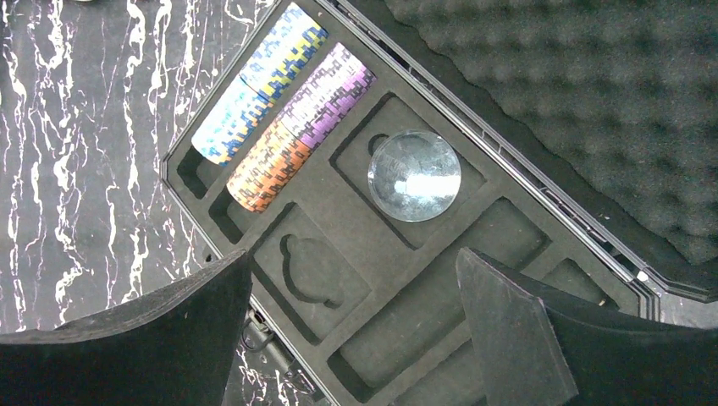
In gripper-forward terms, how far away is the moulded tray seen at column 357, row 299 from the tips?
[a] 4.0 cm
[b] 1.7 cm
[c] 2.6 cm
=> a
